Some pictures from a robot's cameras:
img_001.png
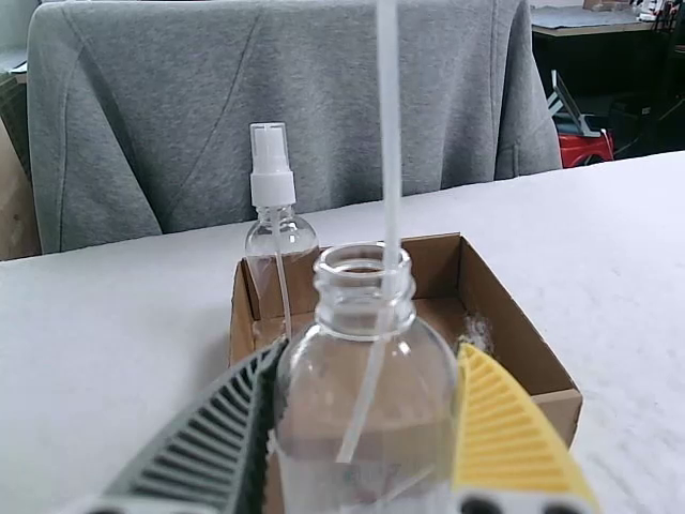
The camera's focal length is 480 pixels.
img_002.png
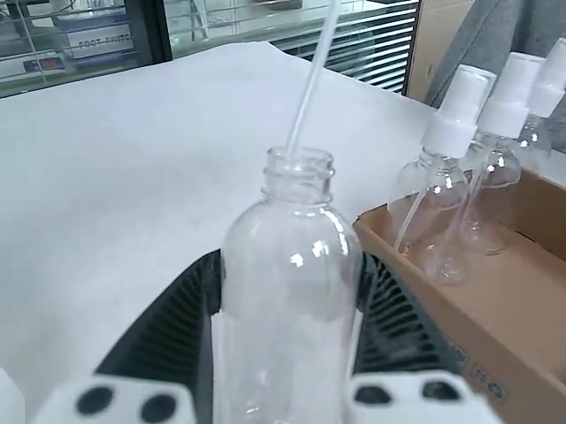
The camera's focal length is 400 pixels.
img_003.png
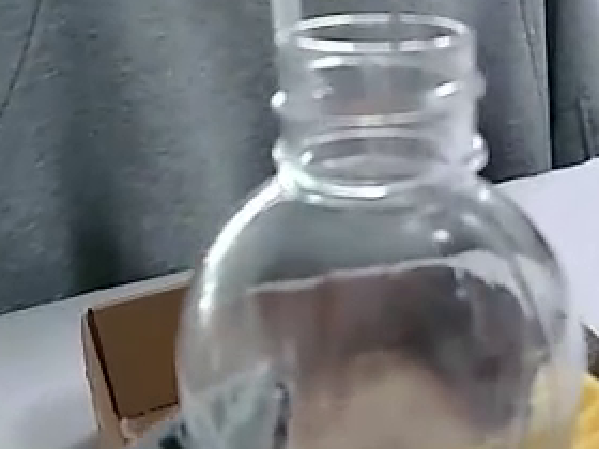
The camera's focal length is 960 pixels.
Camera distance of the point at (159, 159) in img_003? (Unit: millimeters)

524

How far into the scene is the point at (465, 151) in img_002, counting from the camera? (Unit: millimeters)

208

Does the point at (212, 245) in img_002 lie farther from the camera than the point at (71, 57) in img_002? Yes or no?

No.

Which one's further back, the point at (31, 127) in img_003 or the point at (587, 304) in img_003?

point at (31, 127) in img_003

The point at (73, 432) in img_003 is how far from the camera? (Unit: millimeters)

428

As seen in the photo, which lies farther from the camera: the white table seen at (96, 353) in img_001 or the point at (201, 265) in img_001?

point at (201, 265) in img_001

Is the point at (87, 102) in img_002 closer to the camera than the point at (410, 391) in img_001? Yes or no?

No.

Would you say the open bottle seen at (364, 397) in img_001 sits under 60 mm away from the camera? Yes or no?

No.

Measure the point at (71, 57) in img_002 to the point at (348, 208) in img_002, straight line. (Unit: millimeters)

620

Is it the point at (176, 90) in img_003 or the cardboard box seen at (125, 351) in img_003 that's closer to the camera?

cardboard box seen at (125, 351) in img_003

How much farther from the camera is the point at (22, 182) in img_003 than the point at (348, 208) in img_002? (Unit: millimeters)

157

